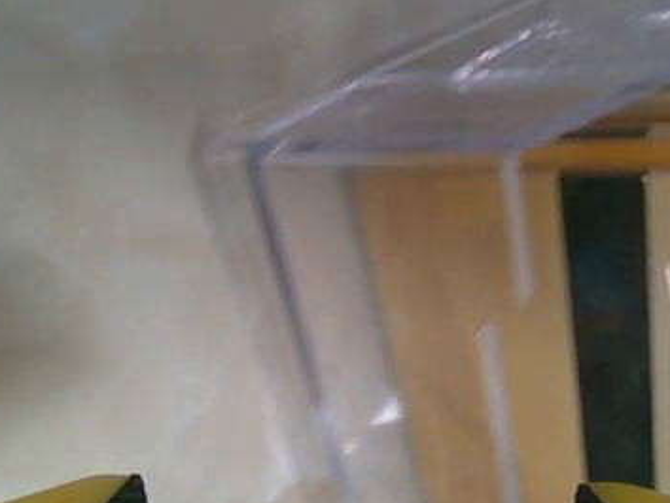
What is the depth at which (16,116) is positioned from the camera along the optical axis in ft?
0.317

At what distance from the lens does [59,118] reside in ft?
0.329

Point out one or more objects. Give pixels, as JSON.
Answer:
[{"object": "clear box", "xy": [388, 354]}]

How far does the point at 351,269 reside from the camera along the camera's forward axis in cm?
14.2

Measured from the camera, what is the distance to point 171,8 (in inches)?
4.21

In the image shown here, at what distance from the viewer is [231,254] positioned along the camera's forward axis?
12.3cm

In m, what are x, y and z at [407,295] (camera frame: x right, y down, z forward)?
(0.013, 0.008, 0.137)

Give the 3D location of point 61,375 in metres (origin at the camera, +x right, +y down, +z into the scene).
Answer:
(-0.040, 0.018, 0.109)

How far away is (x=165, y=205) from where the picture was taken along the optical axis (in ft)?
0.372

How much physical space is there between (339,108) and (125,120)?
39 mm

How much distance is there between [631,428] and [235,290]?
72 millimetres

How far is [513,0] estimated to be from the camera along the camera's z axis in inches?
6.10

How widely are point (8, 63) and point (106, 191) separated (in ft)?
0.071

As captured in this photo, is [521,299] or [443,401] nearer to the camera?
[521,299]

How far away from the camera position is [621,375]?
123mm

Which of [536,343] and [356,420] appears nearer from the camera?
[536,343]

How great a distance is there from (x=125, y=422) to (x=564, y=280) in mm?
73
